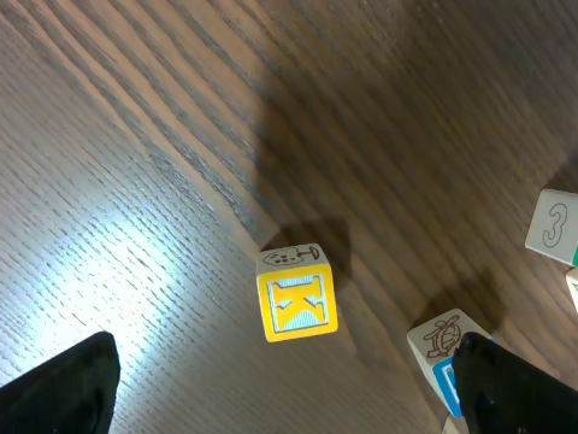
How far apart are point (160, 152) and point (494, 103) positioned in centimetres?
15.0

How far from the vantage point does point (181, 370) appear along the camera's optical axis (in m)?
0.19

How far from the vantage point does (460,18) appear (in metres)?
0.17

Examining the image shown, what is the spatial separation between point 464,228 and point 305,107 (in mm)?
95

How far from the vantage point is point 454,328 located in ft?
0.60

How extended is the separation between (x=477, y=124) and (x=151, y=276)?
0.17 meters

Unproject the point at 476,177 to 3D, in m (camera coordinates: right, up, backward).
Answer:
(0.087, 0.018, -0.183)

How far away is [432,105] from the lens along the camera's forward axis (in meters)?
0.17

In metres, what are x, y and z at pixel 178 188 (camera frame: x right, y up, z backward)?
(-0.049, 0.012, -0.172)

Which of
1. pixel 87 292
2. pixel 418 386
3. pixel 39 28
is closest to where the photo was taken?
pixel 39 28

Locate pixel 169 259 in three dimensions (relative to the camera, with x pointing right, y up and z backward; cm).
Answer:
(-5.5, -2.0, -17.9)

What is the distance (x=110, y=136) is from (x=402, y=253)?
142 mm

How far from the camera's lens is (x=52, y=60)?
15.7 centimetres

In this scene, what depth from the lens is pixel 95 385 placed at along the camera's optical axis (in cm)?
8.4

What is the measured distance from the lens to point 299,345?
0.633 feet

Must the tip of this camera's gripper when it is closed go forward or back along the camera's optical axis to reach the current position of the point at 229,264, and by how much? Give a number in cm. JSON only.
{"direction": "forward", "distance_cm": 8.6}

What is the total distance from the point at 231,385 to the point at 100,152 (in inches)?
4.98

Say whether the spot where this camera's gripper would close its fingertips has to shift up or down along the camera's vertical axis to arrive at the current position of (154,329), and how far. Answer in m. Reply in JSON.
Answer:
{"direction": "down", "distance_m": 0.020}

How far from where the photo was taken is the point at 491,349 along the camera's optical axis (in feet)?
0.27

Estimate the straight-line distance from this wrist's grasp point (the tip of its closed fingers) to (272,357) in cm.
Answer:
10.4

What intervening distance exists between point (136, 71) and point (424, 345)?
0.18m

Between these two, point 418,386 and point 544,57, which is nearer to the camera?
point 544,57

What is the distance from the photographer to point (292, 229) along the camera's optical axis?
7.10 inches

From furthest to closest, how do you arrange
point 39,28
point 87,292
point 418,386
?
1. point 418,386
2. point 87,292
3. point 39,28

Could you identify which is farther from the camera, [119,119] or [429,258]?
[429,258]

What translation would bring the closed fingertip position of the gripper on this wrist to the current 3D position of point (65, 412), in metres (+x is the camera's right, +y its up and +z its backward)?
(-0.041, -0.004, 0.022)
